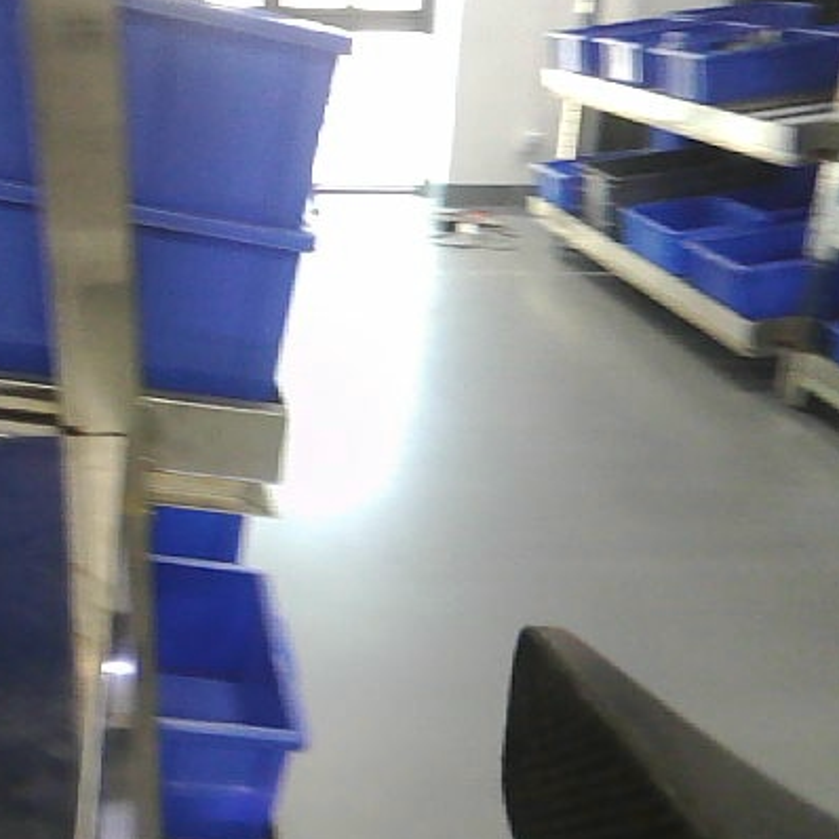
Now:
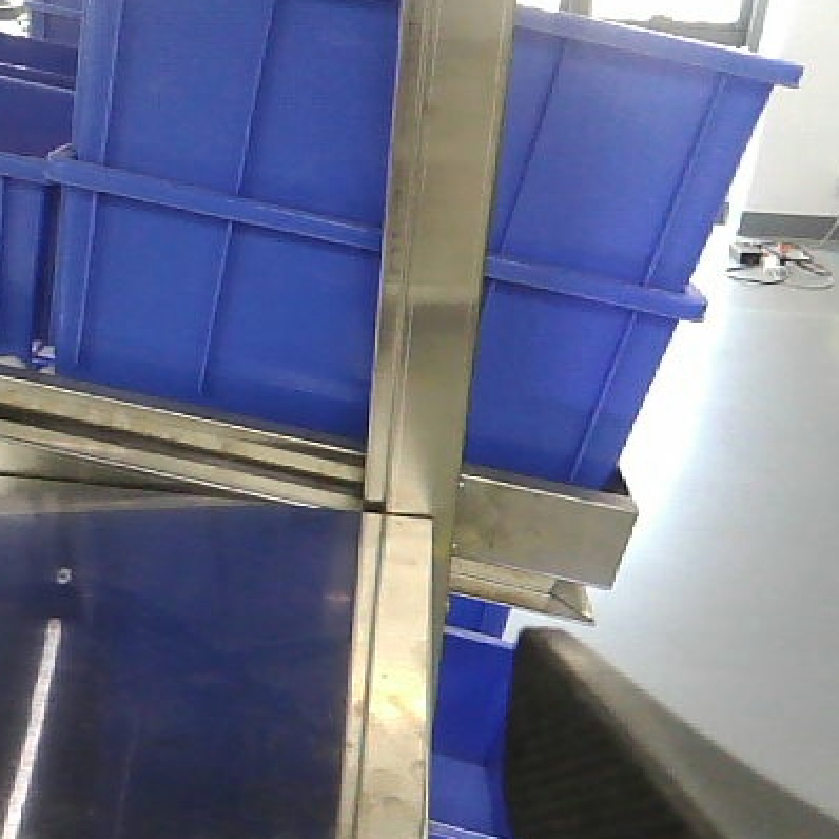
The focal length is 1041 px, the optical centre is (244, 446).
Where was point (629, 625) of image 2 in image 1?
[367, 551]
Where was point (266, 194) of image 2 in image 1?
out of view
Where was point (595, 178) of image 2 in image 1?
[221, 135]
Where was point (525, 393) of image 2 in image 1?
[192, 323]
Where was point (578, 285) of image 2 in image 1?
[219, 226]
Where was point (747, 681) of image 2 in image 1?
[457, 587]
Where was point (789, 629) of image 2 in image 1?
[490, 539]
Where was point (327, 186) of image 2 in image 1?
out of view
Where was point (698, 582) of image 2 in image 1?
[415, 509]
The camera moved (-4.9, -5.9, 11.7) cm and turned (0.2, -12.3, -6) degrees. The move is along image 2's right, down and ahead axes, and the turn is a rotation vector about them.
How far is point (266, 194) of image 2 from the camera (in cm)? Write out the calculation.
Same point in image 1: out of view, so can't triangulate
Depth ≈ 73.8 cm
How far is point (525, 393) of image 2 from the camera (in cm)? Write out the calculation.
Same point in image 1: (192, 323)
Lens distortion: small
With the camera's turn undone = (192, 323) rotated by (-0.2, 12.3, 6) degrees = (430, 332)
Shift in x = 430 - 525 = -95 px
Pixels from centre = 430 - 244 = 186 px
Depth = (focal length * move right - pixels from centre * move ahead) / shift = (1041 * (-4.9) - 186 * 11.7) / (-95) = (-5100.9 - 2176.2) / (-95) = -7277.1 / (-95) = 76.6 cm
